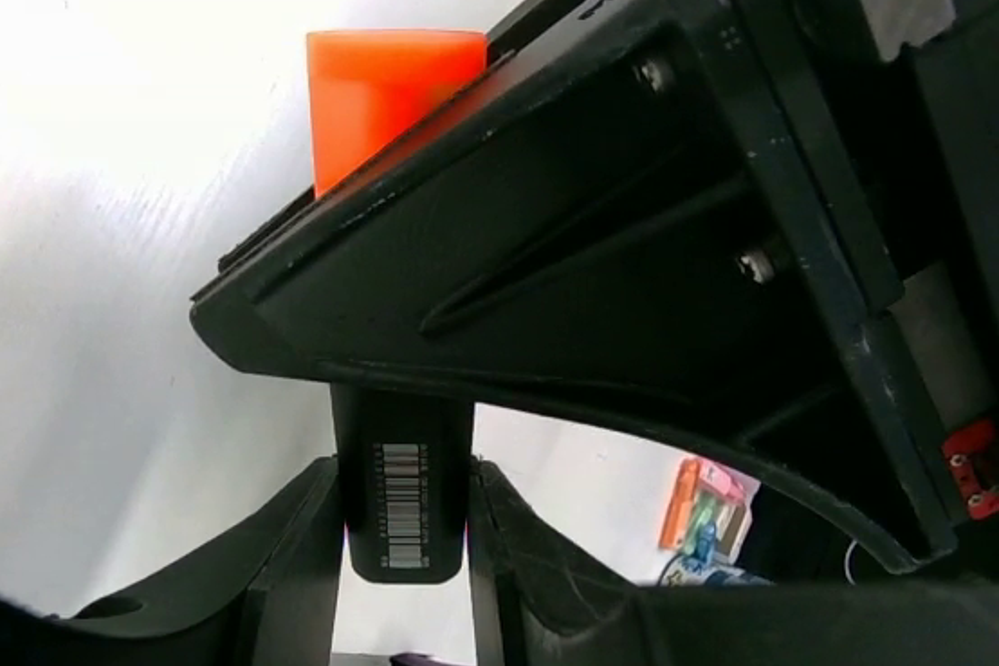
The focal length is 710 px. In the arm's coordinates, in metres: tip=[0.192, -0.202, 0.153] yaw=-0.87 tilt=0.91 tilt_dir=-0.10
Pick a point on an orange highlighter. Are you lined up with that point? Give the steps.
Orange highlighter: pixel (375, 80)
Where the gripper would land if lowered straight down: (400, 476)
Offset right in the image ~ -0.027 m
Offset up in the image ~ 0.073 m
Image right, in the arm's axes = (cos(yaw), sin(yaw)) = (cos(-0.87), sin(-0.87)) = (0.645, -0.764)
Image up, in the arm's axes = (-sin(yaw), cos(yaw)) = (0.764, 0.645)
Move = offset right * image right + offset up * image up = -0.027 * (0.645, -0.764) + 0.073 * (0.764, 0.645) = (0.038, 0.068) m
Goal = tip + move = (0.192, -0.202) + (0.038, 0.068) = (0.230, -0.134) m
Length of the move = sqrt(0.038**2 + 0.068**2) = 0.078 m
Lined up (within 0.02 m)? 0.078 >= 0.02, so no
